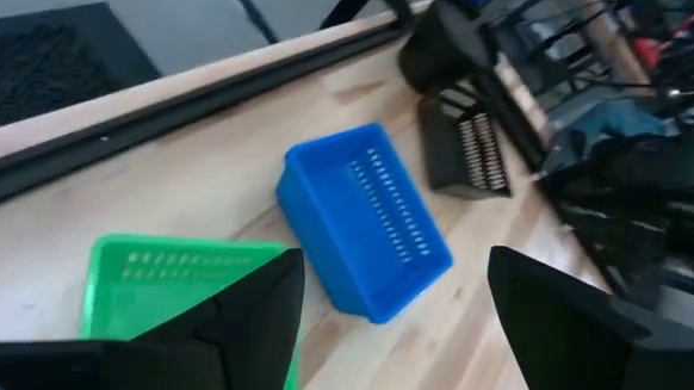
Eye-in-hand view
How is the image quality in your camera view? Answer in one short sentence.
The image is somewhat blurry, especially in the background.
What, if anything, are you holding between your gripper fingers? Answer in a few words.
Nothing
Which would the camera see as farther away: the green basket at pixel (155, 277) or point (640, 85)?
Point (640, 85).
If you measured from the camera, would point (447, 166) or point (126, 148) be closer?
Point (126, 148).
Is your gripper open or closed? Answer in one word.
Open
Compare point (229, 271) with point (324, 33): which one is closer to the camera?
Point (229, 271).
